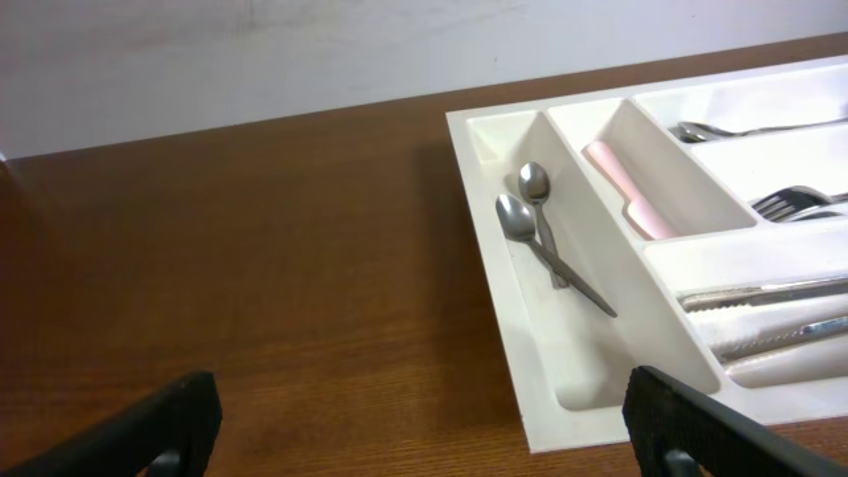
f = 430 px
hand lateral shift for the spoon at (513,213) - Right 7 cm.
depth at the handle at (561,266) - 31 cm.
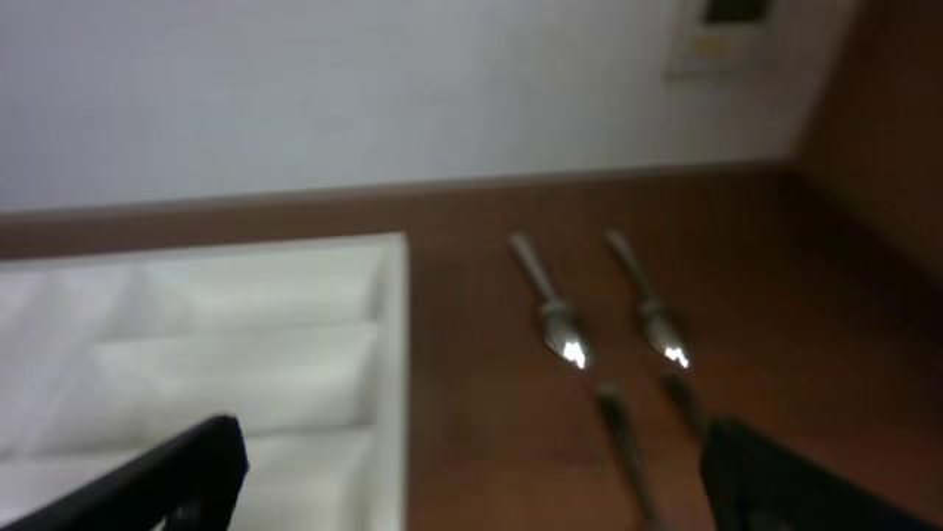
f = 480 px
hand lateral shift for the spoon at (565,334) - Right 9 cm.
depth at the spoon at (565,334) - 45 cm.
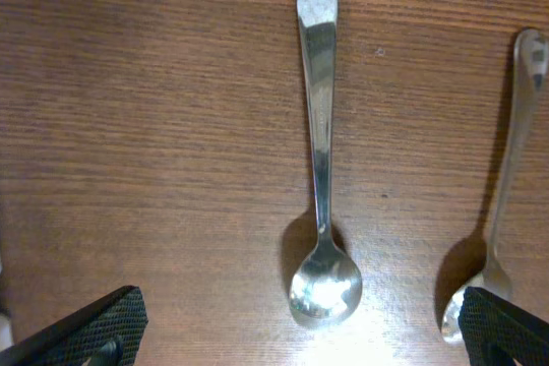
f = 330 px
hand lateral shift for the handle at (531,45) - Right 12 cm.
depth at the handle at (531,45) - 17 cm.
